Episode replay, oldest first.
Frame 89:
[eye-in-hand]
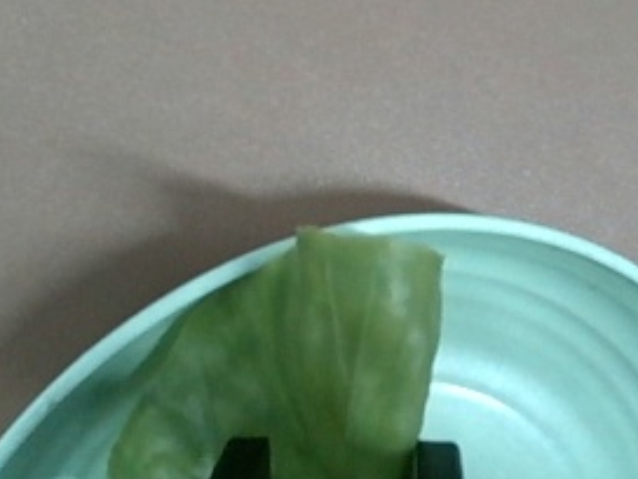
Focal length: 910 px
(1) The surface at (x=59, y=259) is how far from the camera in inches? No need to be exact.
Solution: 7 inches
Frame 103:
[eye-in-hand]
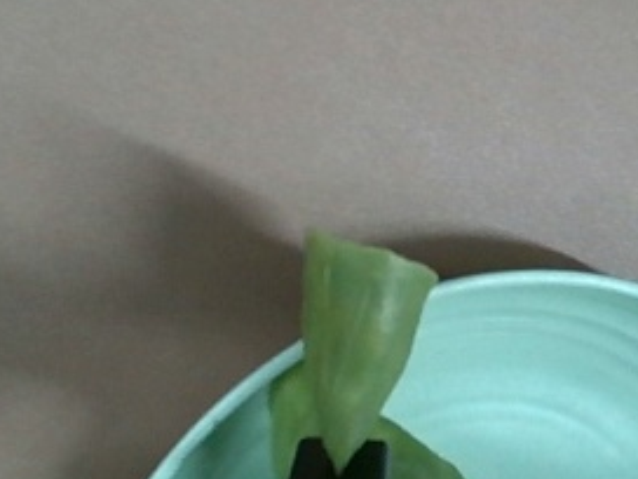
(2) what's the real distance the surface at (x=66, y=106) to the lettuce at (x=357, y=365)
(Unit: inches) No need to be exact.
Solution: 3 inches
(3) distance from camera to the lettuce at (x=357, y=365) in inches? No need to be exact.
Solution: 6 inches
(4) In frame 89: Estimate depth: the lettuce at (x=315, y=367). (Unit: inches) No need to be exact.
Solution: 6 inches
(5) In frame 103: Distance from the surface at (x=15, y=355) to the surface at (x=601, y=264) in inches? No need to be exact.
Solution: 5 inches
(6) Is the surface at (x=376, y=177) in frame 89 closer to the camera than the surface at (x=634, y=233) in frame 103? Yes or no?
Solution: yes
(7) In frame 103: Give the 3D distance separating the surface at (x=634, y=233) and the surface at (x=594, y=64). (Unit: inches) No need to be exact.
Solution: 2 inches
